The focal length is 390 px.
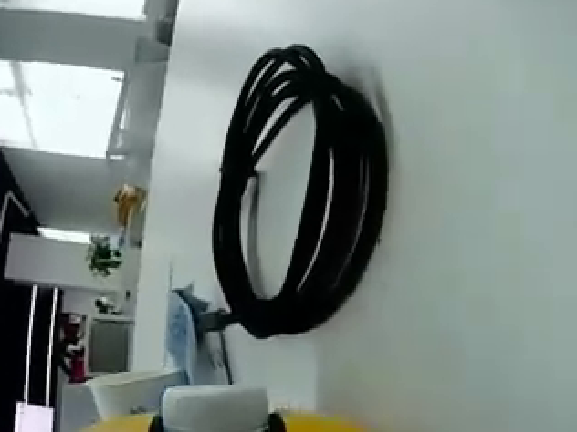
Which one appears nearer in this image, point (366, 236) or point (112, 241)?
point (366, 236)

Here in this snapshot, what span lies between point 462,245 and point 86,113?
4230mm

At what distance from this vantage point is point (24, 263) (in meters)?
4.90

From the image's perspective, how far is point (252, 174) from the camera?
219mm

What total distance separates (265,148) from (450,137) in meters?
0.13

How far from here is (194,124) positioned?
1.465 ft

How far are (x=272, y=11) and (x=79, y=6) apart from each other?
2.82 meters

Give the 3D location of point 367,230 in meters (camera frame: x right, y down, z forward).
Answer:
(0.024, 0.004, 0.117)

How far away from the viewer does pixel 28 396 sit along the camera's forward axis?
4279 millimetres

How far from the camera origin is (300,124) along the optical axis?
0.17 meters

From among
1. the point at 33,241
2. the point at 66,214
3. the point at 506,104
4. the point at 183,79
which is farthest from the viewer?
the point at 66,214

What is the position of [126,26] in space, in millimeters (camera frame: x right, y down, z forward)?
(-1137, -1435, 2444)

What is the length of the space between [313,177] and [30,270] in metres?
6.24

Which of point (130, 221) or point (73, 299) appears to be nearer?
point (130, 221)

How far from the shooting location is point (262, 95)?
0.590ft

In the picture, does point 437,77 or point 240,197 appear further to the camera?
point 240,197

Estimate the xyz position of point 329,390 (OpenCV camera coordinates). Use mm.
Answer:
(16, 60, 124)

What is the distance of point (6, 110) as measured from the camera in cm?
331.5

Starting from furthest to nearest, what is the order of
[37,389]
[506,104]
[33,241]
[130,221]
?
[33,241]
[37,389]
[130,221]
[506,104]

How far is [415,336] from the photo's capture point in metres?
0.09

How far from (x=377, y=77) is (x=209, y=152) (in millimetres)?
249

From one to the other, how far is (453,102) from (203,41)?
468mm

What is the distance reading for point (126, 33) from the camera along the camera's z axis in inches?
99.13
